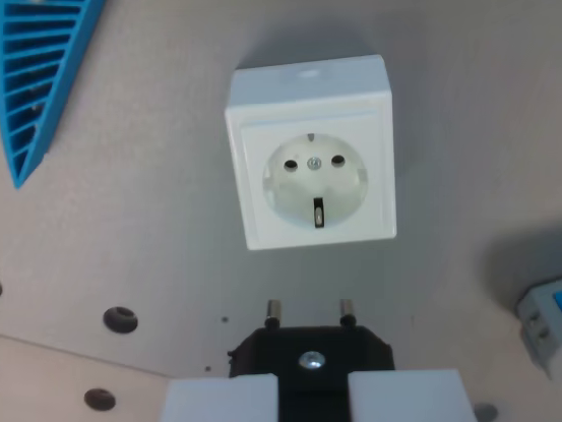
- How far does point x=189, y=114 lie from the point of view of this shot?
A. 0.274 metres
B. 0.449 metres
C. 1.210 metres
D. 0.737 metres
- A
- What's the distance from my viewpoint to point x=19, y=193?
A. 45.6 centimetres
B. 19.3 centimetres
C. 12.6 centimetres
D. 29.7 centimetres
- D
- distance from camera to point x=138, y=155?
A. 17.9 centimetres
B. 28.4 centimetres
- B
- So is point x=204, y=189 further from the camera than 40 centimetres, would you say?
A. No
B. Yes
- A
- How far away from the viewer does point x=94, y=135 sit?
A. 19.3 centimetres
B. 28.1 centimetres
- B
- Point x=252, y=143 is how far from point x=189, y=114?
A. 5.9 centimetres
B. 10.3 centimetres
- A
